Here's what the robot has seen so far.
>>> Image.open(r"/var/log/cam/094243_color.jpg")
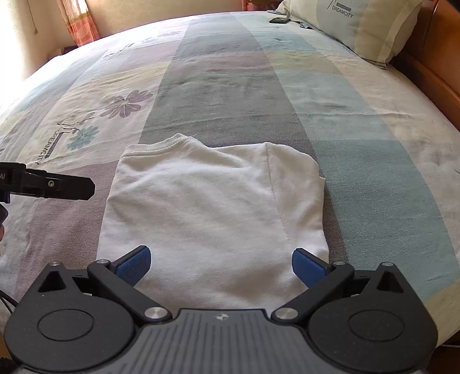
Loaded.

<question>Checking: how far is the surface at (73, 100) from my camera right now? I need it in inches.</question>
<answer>17.2 inches</answer>
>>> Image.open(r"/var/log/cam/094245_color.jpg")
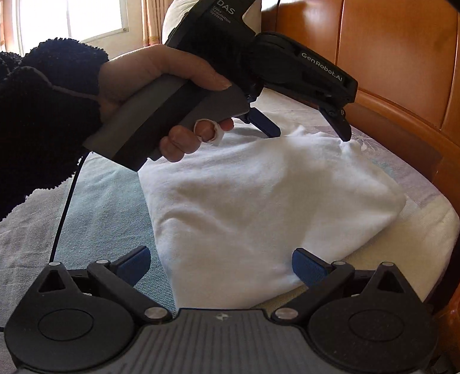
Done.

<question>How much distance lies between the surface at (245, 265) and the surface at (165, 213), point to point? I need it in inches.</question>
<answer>2.8 inches</answer>
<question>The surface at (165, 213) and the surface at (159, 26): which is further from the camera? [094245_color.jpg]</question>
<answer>the surface at (159, 26)</answer>
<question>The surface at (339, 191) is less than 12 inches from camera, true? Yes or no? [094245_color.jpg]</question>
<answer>yes</answer>
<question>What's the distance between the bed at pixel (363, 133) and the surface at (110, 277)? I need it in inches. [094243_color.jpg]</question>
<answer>14.1 inches</answer>
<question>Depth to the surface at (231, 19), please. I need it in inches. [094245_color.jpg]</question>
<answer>3.8 inches</answer>
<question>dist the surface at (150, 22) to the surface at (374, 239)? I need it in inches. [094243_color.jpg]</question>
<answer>103.6 inches</answer>
